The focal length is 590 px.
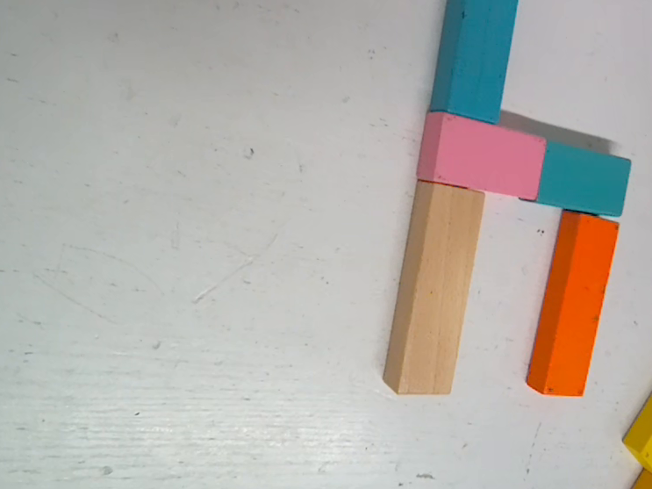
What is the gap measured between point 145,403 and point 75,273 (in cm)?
5.4

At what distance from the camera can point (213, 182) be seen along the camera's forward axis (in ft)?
0.758

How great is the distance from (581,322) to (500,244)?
0.200ft

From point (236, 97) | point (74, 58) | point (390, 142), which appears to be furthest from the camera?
point (390, 142)

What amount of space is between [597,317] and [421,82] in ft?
0.495

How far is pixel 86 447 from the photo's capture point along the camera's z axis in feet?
0.764

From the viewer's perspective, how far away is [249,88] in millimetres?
229

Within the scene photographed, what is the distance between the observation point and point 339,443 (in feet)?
0.891

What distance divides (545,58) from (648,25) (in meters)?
0.075

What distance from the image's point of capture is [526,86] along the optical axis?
27.5 cm

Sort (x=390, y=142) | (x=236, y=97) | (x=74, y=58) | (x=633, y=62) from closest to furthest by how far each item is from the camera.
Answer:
(x=74, y=58) → (x=236, y=97) → (x=390, y=142) → (x=633, y=62)

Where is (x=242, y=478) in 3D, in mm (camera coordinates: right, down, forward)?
(-33, 90, 258)

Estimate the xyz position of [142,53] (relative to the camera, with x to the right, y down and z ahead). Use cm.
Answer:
(-6.4, -6.4, 21.4)

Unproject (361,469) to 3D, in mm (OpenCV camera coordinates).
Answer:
(18, 96, 278)

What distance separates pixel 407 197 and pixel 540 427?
149 millimetres

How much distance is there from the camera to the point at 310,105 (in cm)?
23.9

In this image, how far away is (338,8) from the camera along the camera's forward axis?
0.235 m

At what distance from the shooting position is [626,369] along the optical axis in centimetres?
33.5

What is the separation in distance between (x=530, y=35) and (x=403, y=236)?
111 mm

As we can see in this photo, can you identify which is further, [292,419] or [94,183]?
[292,419]

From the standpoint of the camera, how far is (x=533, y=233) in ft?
0.958

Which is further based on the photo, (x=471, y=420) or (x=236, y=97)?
(x=471, y=420)
